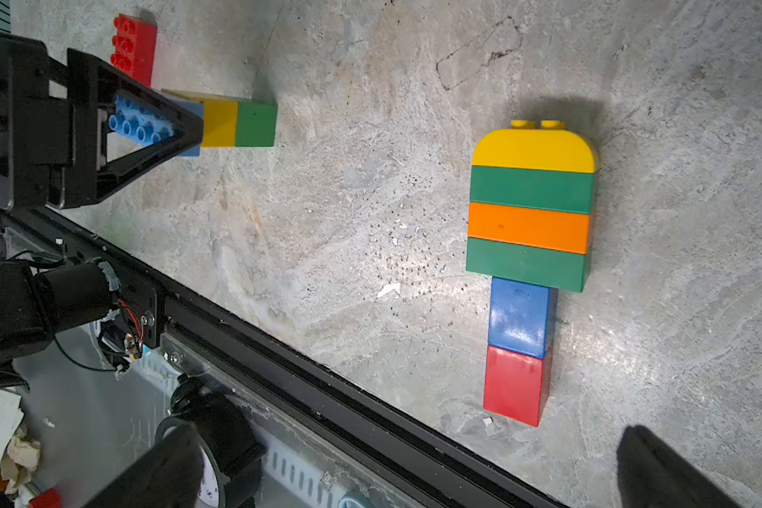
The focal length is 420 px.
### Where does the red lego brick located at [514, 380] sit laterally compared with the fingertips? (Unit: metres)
0.06 m to the right to line up with the red lego brick located at [514, 380].

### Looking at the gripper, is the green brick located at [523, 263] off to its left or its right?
I'd say right.

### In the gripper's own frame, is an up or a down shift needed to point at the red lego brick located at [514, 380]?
In gripper coordinates, pointing straight at the red lego brick located at [514, 380] requires the gripper to move down.

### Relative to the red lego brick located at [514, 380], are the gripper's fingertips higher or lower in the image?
The gripper's fingertips are lower in the image.

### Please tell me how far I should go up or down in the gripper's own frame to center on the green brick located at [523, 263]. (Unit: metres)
The up/down move of the end effector in its own frame that lines it up with the green brick located at [523, 263] is 0.04 m down.

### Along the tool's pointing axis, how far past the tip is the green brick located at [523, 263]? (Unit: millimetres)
130 mm ahead.

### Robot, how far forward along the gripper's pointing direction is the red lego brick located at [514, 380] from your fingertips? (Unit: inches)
4 in or so.

